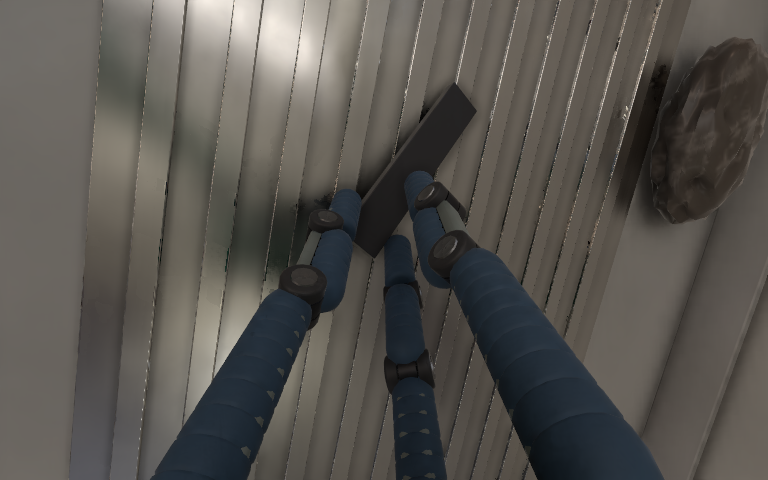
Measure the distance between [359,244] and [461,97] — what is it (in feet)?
0.388

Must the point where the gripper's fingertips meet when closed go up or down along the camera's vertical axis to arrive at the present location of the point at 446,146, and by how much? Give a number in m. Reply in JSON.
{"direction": "up", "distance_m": 0.050}

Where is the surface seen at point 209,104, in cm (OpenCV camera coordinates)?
(-9.4, -7.3, 16.9)

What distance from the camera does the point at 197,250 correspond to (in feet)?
0.591

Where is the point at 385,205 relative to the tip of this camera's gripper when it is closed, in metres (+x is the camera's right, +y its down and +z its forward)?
(-0.001, -0.010, 0.016)

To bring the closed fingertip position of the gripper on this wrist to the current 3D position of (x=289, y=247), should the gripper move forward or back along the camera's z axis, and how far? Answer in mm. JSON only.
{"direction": "forward", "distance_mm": 28}

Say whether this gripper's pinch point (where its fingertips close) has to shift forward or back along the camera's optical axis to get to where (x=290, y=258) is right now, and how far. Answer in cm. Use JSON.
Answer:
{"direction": "forward", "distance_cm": 3.2}

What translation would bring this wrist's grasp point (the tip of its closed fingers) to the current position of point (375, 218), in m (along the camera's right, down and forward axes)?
(-0.007, -0.003, 0.013)

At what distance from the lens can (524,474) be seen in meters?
0.316

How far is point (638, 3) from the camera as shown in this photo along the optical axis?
0.250 meters

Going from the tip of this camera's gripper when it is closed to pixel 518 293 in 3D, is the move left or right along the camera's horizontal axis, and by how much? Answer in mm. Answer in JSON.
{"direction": "right", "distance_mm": 28}

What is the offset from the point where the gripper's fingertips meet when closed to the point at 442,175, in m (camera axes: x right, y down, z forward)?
(0.039, -0.036, 0.053)

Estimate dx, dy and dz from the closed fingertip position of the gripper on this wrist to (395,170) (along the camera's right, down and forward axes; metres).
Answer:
(0.005, -0.031, 0.018)

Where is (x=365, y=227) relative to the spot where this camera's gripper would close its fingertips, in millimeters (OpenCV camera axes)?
(-13, 3, 10)

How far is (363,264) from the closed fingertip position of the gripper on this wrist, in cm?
5.8

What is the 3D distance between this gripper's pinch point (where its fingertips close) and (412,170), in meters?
0.042

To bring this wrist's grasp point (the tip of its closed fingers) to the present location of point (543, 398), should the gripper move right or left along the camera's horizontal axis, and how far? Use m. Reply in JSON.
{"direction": "right", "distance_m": 0.022}

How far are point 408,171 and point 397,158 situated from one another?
0.010 meters

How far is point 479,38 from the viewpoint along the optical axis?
210 millimetres
